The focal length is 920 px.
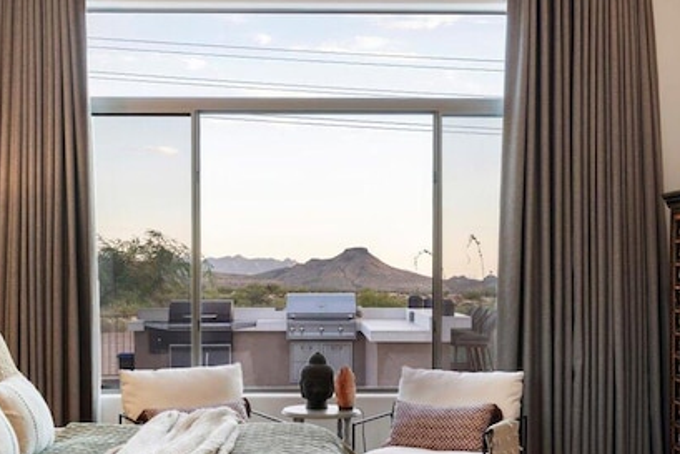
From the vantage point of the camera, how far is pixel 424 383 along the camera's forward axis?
5009mm

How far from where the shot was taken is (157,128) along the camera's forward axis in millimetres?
5554

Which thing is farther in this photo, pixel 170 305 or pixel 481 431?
pixel 170 305

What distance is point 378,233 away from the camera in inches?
220

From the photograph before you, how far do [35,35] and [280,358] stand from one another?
2.35 metres

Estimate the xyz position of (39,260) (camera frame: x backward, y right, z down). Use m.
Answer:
(-5.21, -1.71, 0.19)

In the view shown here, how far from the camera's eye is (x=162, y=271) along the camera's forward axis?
5.53 meters

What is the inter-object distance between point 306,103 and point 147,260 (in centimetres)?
134

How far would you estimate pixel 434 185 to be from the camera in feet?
18.3

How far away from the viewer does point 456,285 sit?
562 centimetres

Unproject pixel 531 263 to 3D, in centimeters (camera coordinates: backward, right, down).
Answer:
(-532, 110, 21)

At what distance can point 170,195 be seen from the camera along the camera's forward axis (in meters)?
5.54

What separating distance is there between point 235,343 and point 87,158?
139 centimetres

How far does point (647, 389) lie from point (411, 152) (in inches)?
76.8

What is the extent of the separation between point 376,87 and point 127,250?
1.80 m

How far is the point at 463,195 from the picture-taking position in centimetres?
563

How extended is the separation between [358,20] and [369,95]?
18.2 inches

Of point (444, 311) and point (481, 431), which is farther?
point (444, 311)

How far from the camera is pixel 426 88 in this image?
5633 millimetres

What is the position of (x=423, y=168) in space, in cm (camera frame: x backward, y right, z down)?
(-562, 50, -35)
